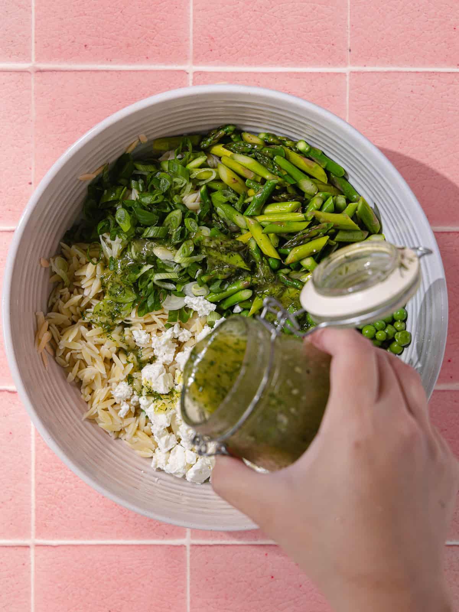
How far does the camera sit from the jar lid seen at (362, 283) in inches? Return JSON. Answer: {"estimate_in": 14.6}
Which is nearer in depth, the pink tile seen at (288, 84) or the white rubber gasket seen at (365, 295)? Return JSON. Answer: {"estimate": "white rubber gasket"}
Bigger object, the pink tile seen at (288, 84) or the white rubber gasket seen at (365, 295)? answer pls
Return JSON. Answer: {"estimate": "pink tile"}
